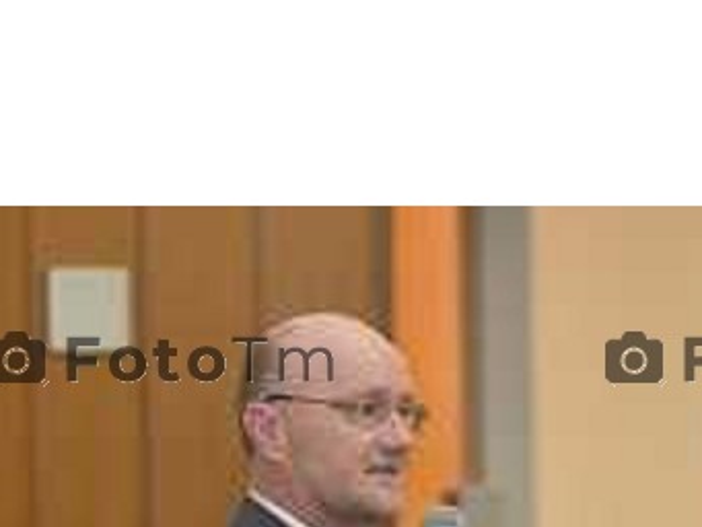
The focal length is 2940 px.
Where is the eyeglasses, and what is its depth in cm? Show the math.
Pixel: (363, 410)
Edges: (262, 398), (427, 418)
Apparent size = √((427 − 262)² + (418 − 398)²) = 166 px
True size ≈ 18.0 cm
Distance = focal length × true size ÷ apparent size = 2940 × 18.0 ÷ 166 = 318.8 cm
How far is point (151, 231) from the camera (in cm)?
391.3
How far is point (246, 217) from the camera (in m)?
3.829
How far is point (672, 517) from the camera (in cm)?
393.0
